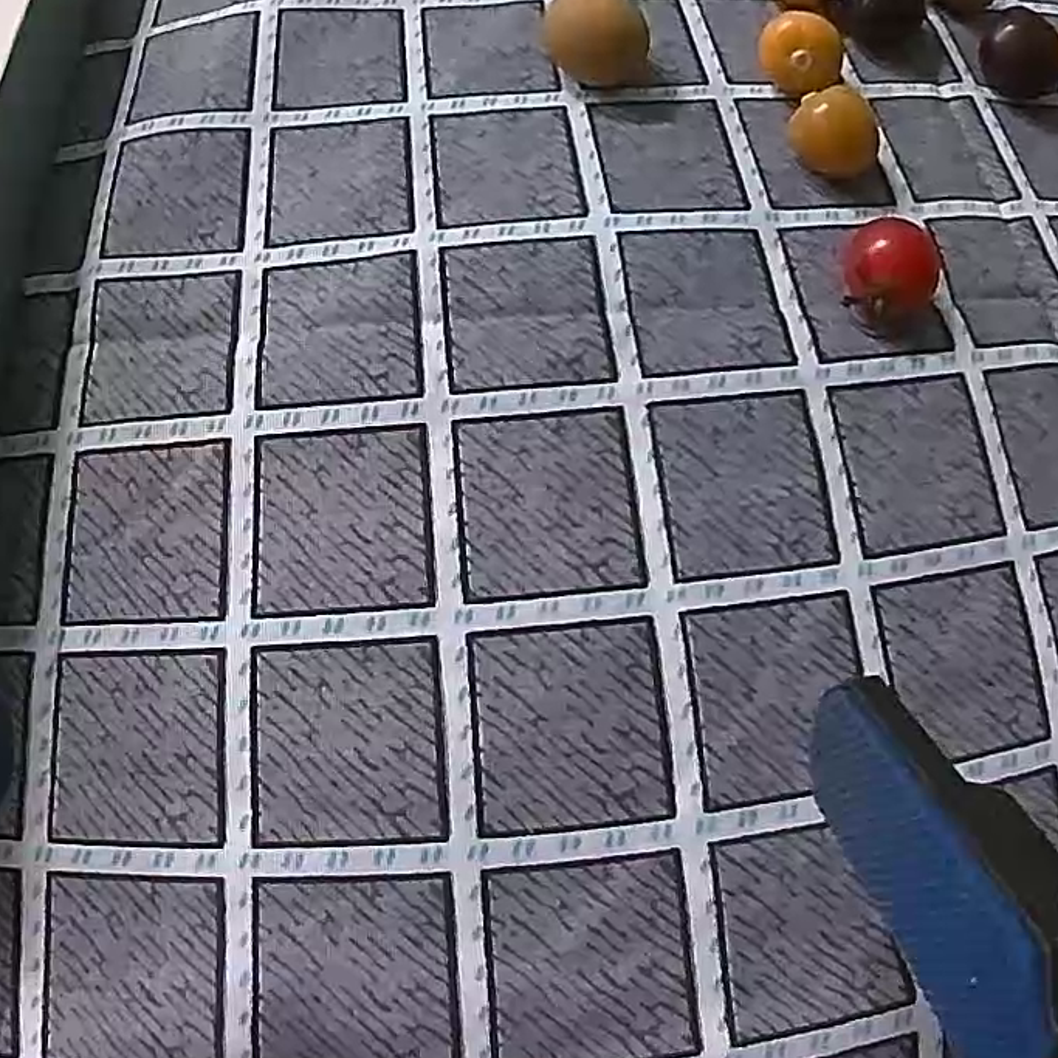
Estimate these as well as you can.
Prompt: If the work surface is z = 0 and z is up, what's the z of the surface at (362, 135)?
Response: 0 inches

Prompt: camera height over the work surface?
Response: 7 inches

